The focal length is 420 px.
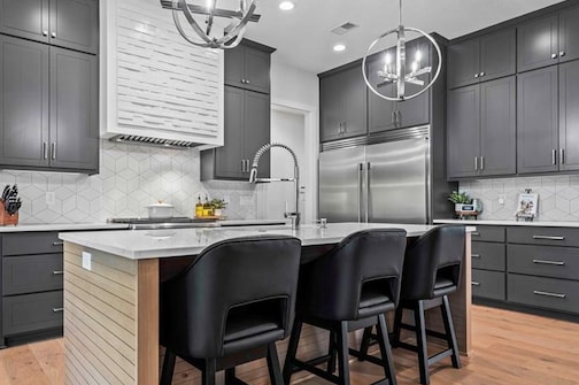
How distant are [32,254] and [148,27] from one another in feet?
7.17

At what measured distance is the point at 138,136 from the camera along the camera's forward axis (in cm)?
378

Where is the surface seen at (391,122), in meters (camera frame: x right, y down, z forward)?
(1.19, -0.82, 5.08)

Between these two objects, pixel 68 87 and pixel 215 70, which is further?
pixel 215 70

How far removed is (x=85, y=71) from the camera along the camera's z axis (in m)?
3.56

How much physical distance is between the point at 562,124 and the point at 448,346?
8.13 ft

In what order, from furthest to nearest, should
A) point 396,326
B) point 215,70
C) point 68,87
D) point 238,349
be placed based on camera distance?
1. point 215,70
2. point 68,87
3. point 396,326
4. point 238,349

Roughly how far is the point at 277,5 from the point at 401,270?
2876 millimetres

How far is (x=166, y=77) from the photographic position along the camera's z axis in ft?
12.8

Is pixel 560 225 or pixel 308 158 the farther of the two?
pixel 308 158

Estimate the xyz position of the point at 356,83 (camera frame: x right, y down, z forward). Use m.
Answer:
(0.85, -1.40, 5.51)

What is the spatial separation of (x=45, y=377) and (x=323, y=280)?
70.2 inches

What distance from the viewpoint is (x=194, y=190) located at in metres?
4.61

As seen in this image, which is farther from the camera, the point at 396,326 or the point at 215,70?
the point at 215,70

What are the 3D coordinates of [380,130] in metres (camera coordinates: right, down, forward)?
(1.09, -0.75, 5.19)

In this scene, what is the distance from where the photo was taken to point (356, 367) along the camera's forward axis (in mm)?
2633

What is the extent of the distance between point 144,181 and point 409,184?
286cm

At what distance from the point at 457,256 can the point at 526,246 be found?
5.91ft

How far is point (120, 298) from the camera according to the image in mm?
1527

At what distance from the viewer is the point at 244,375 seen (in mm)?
2176

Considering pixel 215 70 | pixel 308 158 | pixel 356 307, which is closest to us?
pixel 356 307

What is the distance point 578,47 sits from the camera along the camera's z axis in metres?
3.96

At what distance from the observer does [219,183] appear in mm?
4834
